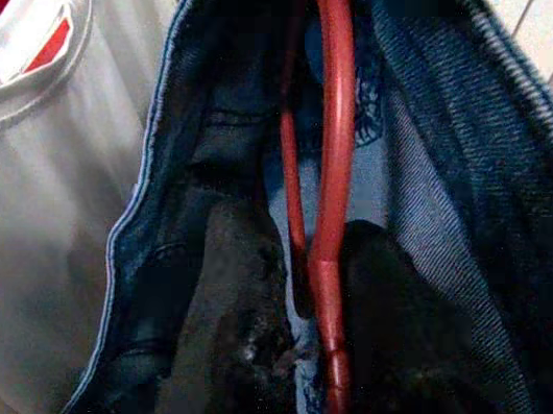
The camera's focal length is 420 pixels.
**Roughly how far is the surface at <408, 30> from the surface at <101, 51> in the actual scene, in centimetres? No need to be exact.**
26

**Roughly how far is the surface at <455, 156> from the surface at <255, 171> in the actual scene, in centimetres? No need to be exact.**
6

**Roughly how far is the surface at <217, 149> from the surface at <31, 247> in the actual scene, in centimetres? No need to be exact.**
19

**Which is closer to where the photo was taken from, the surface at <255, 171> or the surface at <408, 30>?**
surface at <408, 30>

